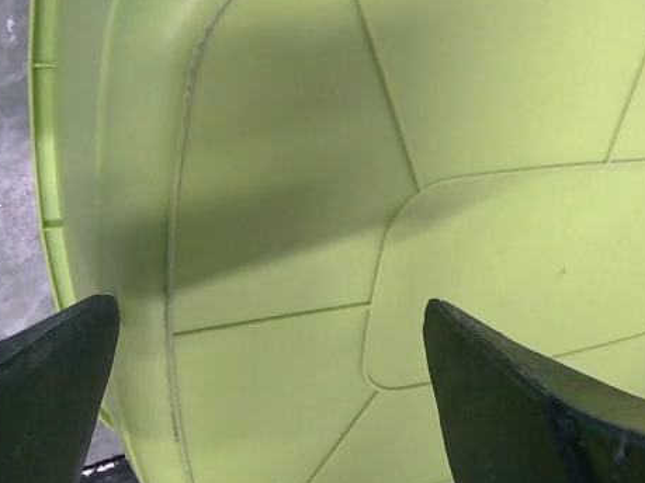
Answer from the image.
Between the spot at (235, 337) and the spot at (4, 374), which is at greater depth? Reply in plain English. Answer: The spot at (235, 337) sits farther back.
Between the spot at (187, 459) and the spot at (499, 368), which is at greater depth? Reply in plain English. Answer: The spot at (187, 459) sits farther back.
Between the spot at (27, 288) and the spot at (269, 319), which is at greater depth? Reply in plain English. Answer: The spot at (27, 288) sits farther back.
